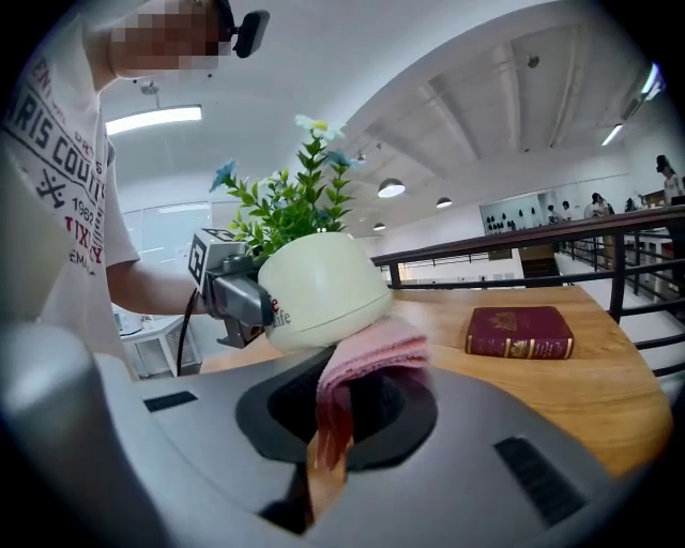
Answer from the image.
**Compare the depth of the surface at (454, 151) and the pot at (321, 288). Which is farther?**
the surface at (454, 151)

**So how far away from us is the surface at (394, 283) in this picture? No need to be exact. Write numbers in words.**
one hundred eight centimetres

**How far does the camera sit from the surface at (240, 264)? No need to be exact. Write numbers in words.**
seventeen centimetres

